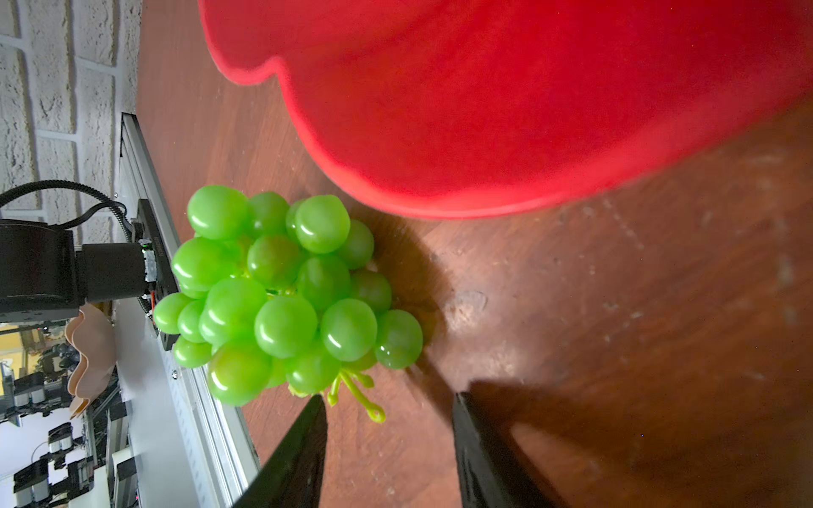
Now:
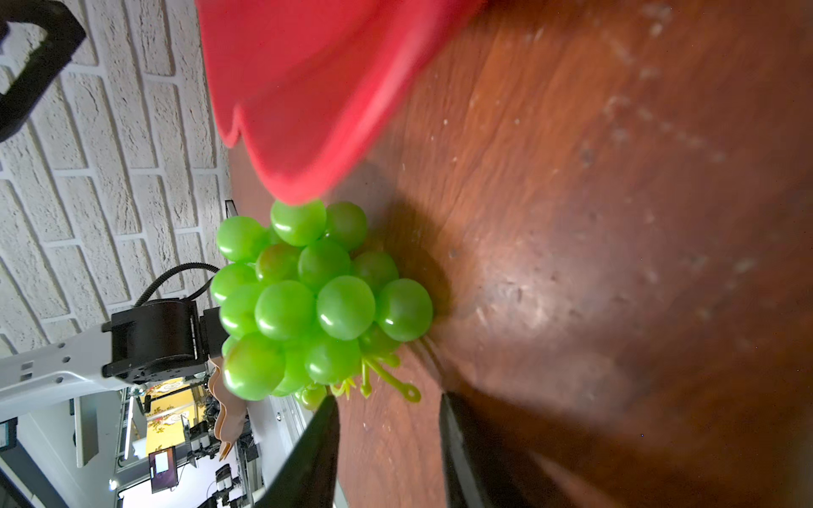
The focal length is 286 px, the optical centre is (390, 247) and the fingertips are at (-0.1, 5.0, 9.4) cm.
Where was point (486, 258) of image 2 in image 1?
[464, 268]
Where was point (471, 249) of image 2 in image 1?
[452, 258]
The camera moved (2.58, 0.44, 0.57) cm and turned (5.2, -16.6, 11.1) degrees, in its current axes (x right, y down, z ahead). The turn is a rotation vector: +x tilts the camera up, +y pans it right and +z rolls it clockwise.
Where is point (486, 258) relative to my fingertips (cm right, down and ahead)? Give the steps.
In image 1: (464, 268)
Lens distortion: small
Without the rotation = (464, 268) rotated by (-5.2, 16.6, -11.1) degrees = (569, 273)
Shift in x = 569 - 486 = 83 px
Pixels from centre = 569 - 390 = 179 px
Depth = (focal length * move right - pixels from centre * move ahead) / shift = (286 * 2.58 - 179 * 0.57) / 83 = (737.88 - 102.03) / 83 = 635.85 / 83 = 7.7 cm
Right of the camera = (x - centre x) * depth / focal length = (486 - 390) * 7.7 / 286 = 2.6 cm
Down from the camera = (y - centre y) * depth / focal length = (258 - 247) * 7.7 / 286 = 0.3 cm
Offset = (right, down, depth) - fingertips = (2.6, 0.3, 7.7) - (-0.1, 5.0, 9.4) = (2.7, -4.7, -1.7) cm
Between the fingers? no
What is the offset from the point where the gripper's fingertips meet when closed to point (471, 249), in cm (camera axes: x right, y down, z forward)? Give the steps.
In image 1: (452, 258)
Lens distortion: small
Without the rotation = (452, 258) rotated by (-5.2, 16.6, -11.1) degrees = (551, 265)
Shift in x = 551 - 471 = 80 px
Pixels from centre = 551 - 390 = 161 px
Depth = (focal length * move right - pixels from centre * move ahead) / shift = (286 * 2.58 - 161 * 0.57) / 80 = (737.88 - 91.77) / 80 = 646.11 / 80 = 8.1 cm
Right of the camera = (x - centre x) * depth / focal length = (471 - 390) * 8.1 / 286 = 2.3 cm
Down from the camera = (y - centre y) * depth / focal length = (249 - 247) * 8.1 / 286 = 0.1 cm
Offset = (right, down, depth) - fingertips = (2.3, 0.1, 8.1) - (-0.1, 5.0, 9.4) = (2.4, -4.9, -1.3) cm
Between the fingers? no
